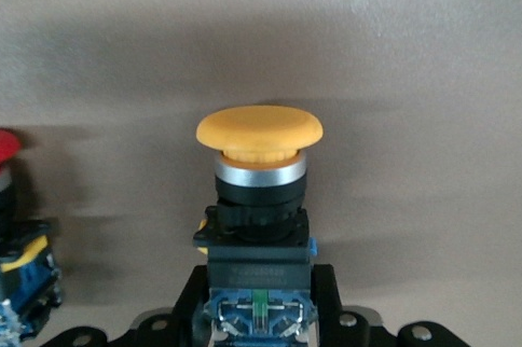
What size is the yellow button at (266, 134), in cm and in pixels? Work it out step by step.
True span: about 4.2 cm
Edge pixels: (196, 134), (321, 134)
Span in pixels = 321 - 196 = 125 px
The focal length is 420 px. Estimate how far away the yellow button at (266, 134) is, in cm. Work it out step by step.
Distance from the camera = focal length * true span / span in pixels = 420 * 4.2 / 125 = 14.1 cm
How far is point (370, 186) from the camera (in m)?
0.164
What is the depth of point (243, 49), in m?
0.151
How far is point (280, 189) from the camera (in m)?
0.134
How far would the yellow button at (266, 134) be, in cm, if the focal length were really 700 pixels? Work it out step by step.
Distance from the camera = focal length * true span / span in pixels = 700 * 4.2 / 125 = 23.5 cm
